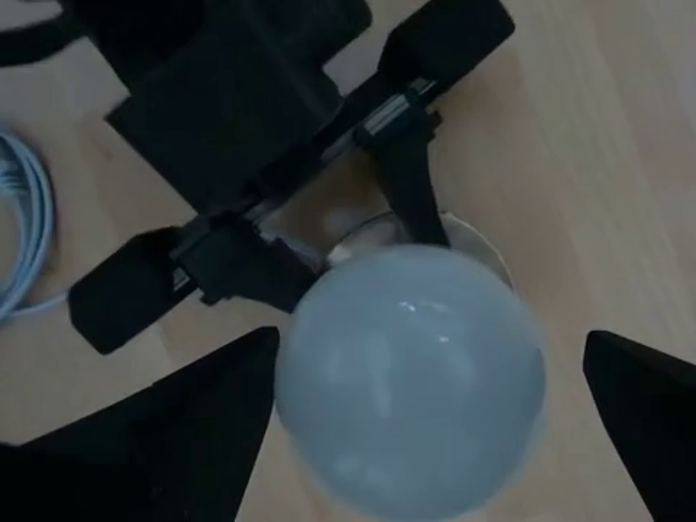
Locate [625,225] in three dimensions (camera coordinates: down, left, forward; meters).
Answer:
(-0.018, -0.139, 0.226)

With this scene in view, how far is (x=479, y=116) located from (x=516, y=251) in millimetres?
72

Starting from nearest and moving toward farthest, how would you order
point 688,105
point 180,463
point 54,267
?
point 180,463 < point 688,105 < point 54,267

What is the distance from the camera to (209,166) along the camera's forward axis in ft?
0.405

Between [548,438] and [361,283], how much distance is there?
18.7 centimetres

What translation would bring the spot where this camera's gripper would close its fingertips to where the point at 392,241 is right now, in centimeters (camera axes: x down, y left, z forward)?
(-2.9, -0.4, 12.9)

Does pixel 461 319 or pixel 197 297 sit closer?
pixel 461 319

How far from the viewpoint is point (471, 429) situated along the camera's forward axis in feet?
0.306

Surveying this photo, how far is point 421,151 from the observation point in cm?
18.7

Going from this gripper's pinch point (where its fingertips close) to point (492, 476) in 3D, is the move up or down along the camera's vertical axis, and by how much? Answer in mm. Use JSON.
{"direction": "down", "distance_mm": 26}

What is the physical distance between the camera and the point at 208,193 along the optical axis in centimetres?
12.7

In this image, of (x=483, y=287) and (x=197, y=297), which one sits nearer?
(x=483, y=287)

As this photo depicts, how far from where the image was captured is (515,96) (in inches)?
9.22

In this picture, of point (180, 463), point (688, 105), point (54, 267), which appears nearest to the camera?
point (180, 463)

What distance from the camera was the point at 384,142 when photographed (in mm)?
183

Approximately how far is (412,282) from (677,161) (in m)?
0.200

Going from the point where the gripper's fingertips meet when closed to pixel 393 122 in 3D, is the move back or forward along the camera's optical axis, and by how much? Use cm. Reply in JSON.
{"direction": "forward", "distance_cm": 7.3}

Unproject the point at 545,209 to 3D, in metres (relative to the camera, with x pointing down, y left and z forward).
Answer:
(-0.026, -0.101, 0.233)

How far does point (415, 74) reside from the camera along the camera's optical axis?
0.584 feet

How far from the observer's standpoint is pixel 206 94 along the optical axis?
0.383ft

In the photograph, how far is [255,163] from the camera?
4.88 inches

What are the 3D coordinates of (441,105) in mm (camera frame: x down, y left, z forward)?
(-81, -49, 241)

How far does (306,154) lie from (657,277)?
0.181m

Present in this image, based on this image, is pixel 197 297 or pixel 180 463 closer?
pixel 180 463

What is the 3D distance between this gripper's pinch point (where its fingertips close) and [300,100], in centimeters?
6.7

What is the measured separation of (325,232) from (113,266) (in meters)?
0.106

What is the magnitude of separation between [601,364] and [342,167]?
0.180m
